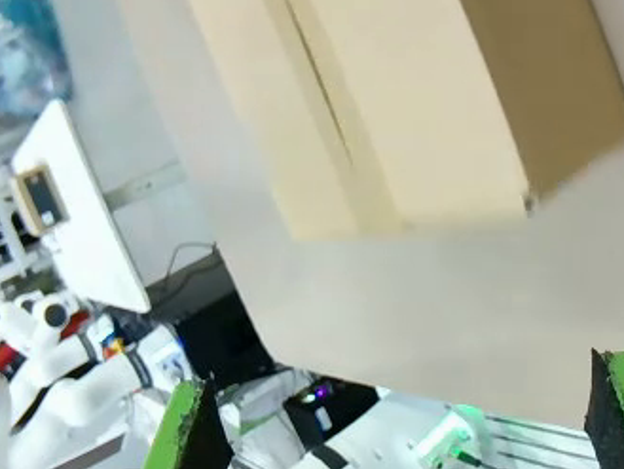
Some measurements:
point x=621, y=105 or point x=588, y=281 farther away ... Point x=588, y=281.
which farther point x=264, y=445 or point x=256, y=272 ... Point x=264, y=445.
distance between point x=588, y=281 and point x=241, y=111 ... 279 mm.
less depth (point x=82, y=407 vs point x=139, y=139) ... Point x=82, y=407.
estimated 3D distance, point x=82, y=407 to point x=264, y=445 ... 608 mm.
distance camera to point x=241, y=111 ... 513 mm.
